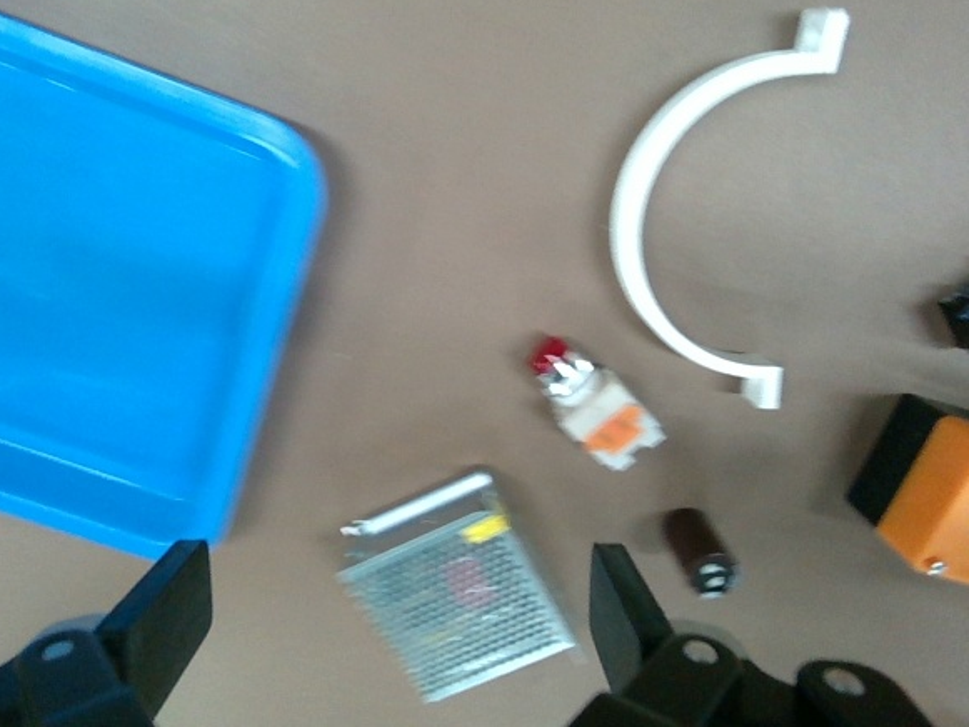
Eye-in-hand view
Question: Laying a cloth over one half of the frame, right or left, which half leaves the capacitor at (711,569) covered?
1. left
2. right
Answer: 2

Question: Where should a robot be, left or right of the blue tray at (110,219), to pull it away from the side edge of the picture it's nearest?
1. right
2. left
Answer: 1

